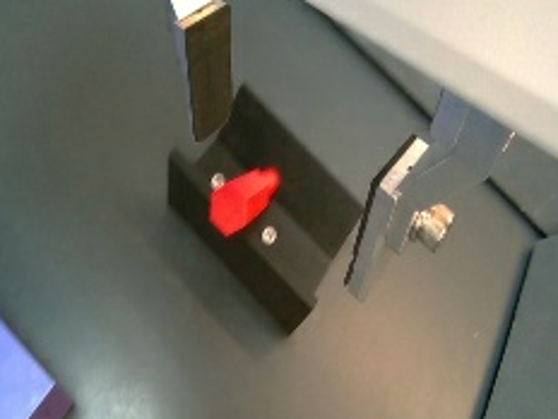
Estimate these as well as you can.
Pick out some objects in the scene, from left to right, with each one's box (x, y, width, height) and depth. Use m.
- black metal bracket: [168, 87, 195, 245], 0.288 m
- red plastic piece: [209, 169, 72, 67], 0.203 m

